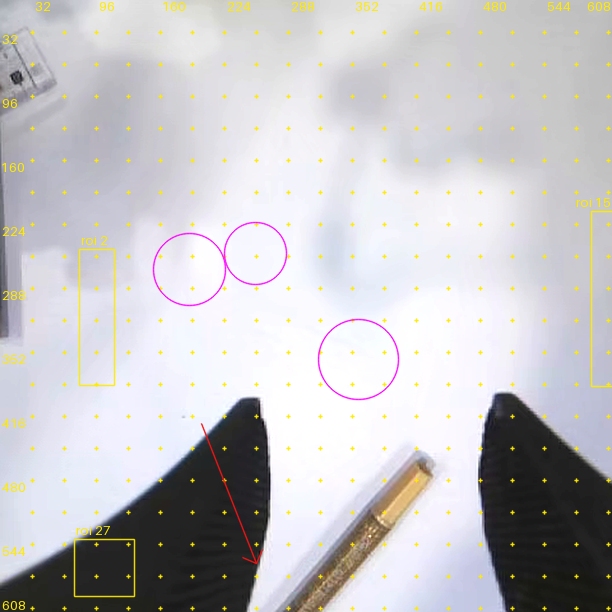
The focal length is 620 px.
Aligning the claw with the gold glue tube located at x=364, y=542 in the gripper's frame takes 0.2 cm left and 16.7 cm down.
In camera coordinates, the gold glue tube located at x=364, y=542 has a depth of 30.3 cm.
